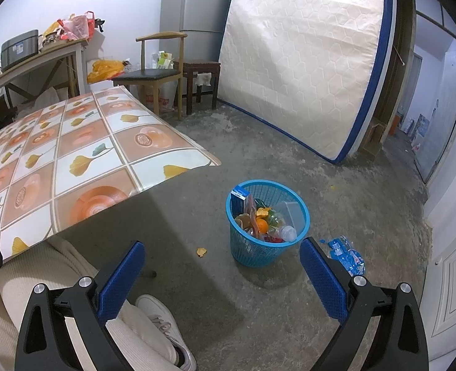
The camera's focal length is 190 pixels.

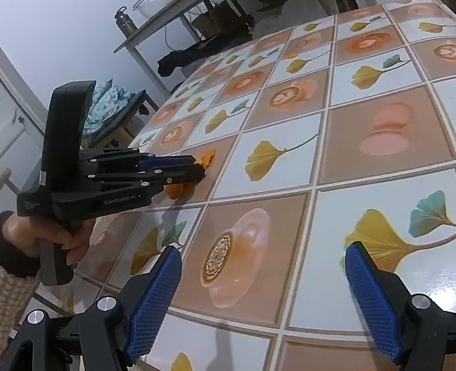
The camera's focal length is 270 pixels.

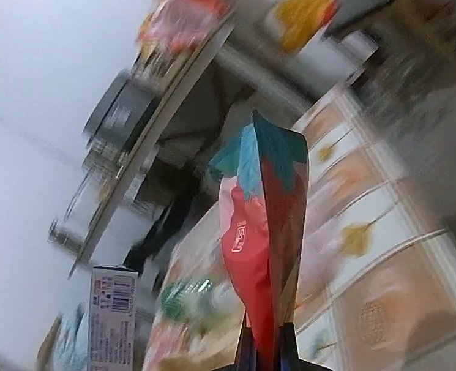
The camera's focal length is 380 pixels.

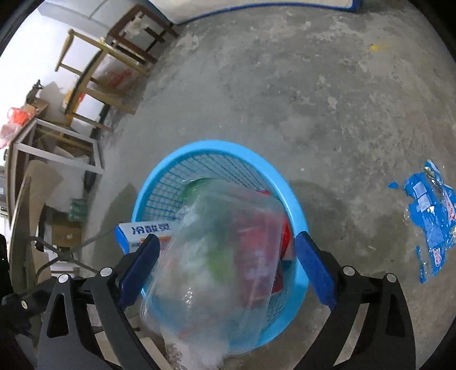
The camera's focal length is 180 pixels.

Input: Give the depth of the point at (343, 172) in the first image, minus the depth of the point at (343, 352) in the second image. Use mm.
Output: 1046
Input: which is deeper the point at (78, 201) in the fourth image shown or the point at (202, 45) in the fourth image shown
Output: point at (78, 201) in the fourth image shown
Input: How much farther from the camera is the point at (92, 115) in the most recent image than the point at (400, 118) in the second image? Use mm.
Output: 1016
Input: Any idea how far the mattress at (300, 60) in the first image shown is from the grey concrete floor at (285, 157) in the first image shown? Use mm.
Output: 743
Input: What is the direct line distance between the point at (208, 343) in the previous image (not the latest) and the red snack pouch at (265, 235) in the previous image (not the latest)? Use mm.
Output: 445
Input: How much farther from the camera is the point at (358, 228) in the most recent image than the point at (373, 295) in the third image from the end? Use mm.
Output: 162
